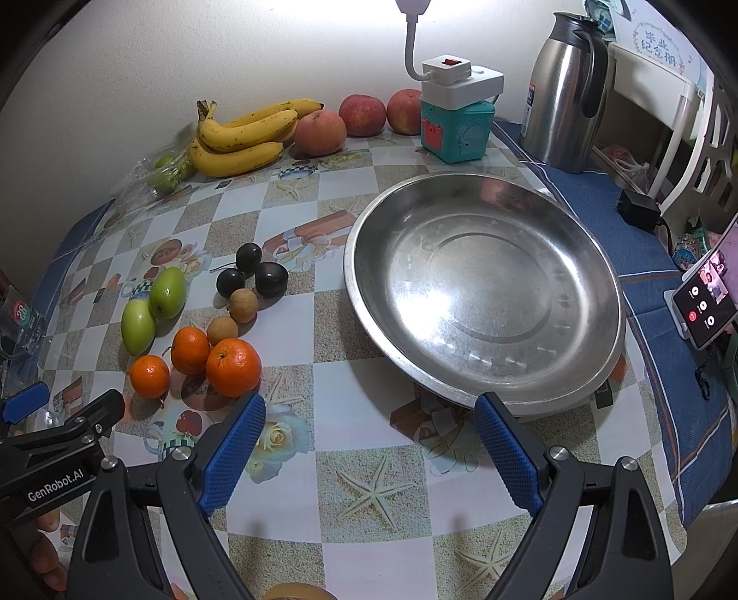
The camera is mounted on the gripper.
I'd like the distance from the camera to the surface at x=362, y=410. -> Approximately 17.6 centimeters
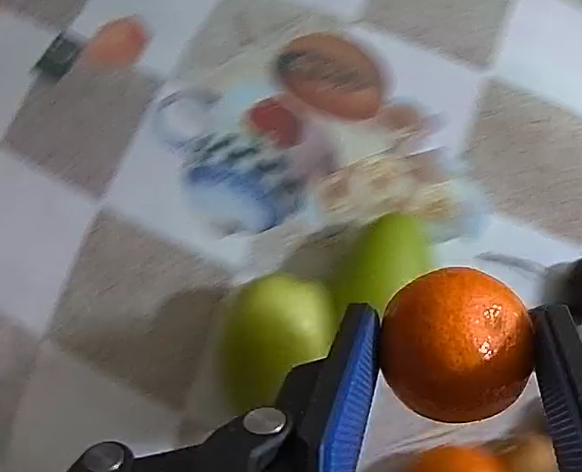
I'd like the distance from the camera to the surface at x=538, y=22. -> Approximately 23.5 centimeters
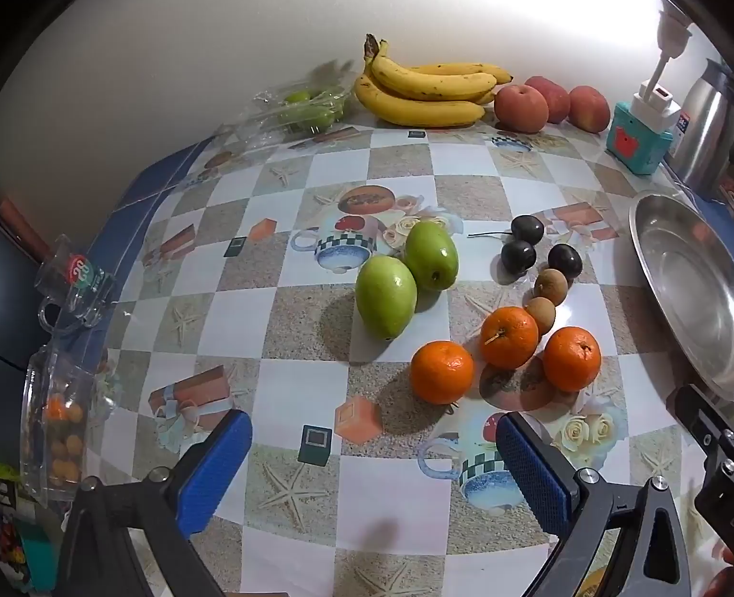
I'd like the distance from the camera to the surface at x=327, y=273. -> Approximately 23.3 centimeters
